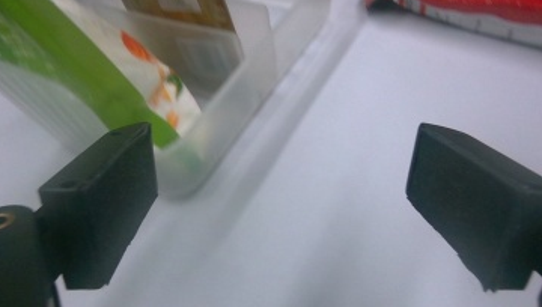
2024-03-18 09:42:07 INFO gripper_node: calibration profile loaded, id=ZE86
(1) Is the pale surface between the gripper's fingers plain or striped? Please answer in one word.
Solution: Plain
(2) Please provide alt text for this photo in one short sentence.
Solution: A robot gripper is open above a pale surface, near a translucent bin of packaged items and a red package.
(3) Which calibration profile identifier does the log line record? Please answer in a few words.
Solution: Profile ZE86
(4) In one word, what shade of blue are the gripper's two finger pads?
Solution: Black
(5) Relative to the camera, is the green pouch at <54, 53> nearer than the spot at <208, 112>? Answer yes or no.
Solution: yes
